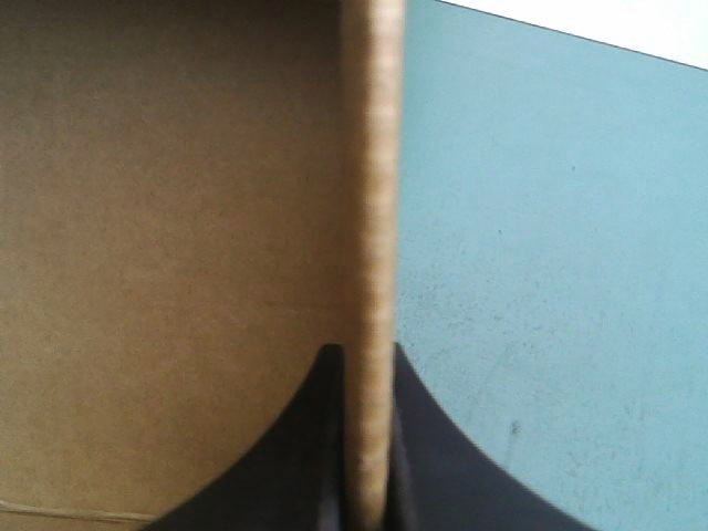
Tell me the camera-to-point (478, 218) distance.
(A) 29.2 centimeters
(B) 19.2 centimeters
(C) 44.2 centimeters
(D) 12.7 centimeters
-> (C)
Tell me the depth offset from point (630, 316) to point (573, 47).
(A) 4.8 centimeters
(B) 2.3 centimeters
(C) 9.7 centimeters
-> (C)
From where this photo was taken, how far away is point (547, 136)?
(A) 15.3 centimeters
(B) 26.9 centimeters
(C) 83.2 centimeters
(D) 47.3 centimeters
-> (D)
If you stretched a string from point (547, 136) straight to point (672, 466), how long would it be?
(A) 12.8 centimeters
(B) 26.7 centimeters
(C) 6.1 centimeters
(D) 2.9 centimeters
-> (B)
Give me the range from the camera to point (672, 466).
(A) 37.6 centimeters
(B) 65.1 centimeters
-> (A)
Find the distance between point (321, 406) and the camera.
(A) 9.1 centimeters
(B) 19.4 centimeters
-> (A)
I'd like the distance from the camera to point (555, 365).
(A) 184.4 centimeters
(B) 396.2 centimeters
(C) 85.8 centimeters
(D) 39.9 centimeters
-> (D)
